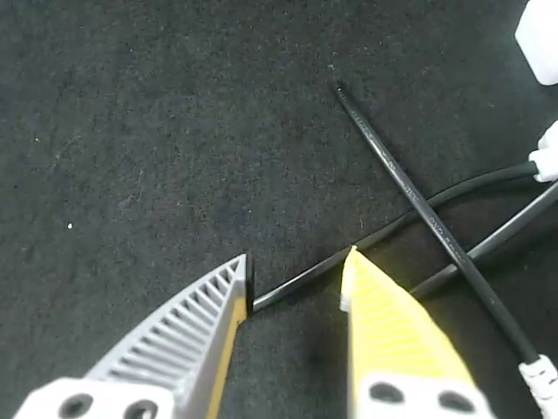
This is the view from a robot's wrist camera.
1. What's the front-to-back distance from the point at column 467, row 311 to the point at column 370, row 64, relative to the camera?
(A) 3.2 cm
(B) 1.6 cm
(A) 3.2 cm
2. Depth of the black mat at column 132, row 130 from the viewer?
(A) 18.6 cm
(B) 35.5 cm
(A) 18.6 cm
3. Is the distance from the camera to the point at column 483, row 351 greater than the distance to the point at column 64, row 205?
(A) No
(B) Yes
(A) No
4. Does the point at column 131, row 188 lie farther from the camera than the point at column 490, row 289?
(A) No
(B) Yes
(B) Yes
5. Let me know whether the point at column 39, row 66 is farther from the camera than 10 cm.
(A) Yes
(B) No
(A) Yes
